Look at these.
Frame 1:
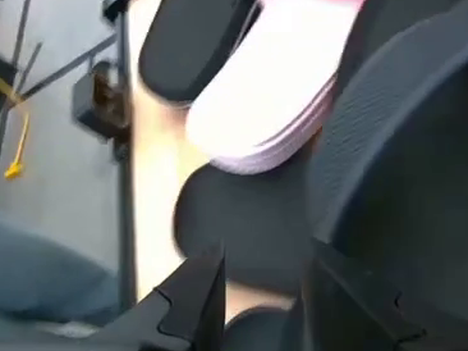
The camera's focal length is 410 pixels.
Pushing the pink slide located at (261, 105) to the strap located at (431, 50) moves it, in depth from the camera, closer
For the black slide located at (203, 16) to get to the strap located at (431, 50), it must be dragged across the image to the right.
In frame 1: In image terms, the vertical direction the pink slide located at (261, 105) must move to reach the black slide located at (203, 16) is up.
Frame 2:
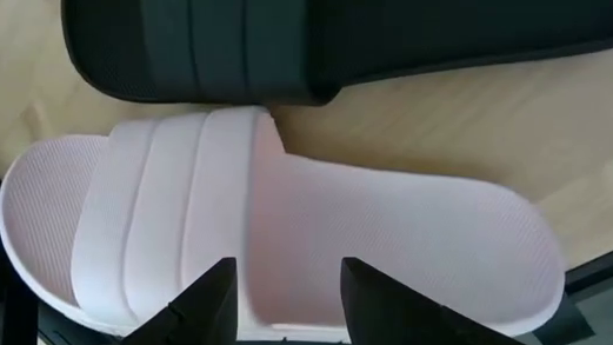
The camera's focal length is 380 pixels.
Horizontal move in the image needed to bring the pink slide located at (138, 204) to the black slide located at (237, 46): right.
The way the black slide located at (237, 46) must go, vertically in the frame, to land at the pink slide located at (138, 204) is down.
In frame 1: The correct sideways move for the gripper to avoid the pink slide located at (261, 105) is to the left.
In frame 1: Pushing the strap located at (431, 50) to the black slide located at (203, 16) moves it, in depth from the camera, farther
